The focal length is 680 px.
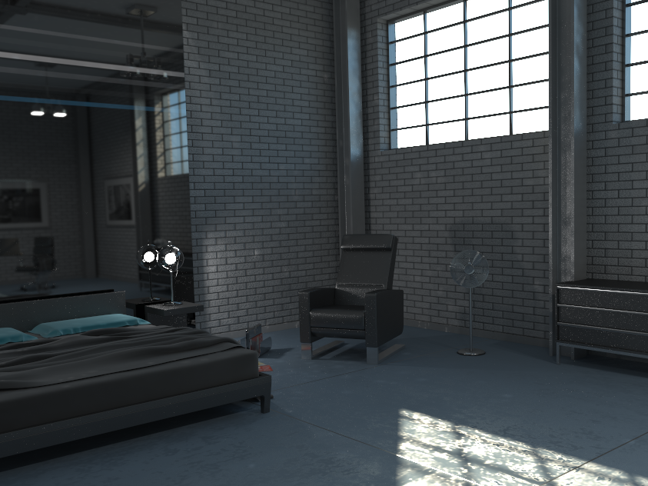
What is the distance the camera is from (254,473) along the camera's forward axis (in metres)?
3.52

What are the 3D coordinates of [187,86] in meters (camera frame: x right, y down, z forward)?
(-1.37, -1.57, 6.89)

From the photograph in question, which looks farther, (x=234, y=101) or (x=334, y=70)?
(x=334, y=70)

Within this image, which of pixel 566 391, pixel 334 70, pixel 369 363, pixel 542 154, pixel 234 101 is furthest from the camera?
pixel 334 70

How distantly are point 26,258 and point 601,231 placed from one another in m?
4.93

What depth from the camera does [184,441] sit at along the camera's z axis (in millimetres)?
4049

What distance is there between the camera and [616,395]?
4728mm

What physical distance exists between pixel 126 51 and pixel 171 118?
717 millimetres

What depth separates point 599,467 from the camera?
3.45m

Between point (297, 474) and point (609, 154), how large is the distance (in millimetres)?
3977

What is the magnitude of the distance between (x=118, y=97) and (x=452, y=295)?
12.7ft

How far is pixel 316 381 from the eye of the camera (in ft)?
17.6

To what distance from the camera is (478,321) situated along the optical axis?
6.97 metres

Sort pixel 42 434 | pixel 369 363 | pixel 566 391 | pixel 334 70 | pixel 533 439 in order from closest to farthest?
pixel 42 434 < pixel 533 439 < pixel 566 391 < pixel 369 363 < pixel 334 70

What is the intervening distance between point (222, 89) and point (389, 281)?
2.68 m

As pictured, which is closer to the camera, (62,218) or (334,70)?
(62,218)

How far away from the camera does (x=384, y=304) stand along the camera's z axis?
236 inches

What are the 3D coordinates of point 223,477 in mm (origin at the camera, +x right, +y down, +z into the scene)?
(-517, 1206, 3467)

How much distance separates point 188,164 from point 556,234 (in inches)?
142

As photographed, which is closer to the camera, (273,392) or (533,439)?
(533,439)

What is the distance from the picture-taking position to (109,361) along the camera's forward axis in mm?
4233

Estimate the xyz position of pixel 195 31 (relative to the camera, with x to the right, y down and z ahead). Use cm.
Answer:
(-130, -213, 694)

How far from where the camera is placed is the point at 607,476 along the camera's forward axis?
3.34 metres
